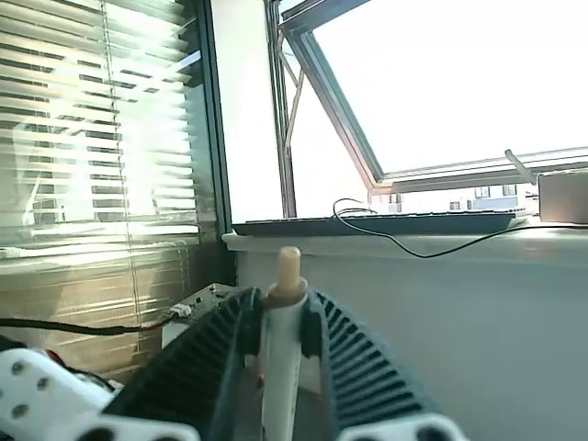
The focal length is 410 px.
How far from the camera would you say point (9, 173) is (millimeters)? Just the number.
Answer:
592
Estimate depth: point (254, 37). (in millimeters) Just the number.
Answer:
863
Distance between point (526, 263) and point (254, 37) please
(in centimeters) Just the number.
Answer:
70.0
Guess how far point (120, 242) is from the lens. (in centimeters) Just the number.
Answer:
70.4
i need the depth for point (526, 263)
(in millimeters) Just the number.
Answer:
411
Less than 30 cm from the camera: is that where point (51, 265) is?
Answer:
Nope
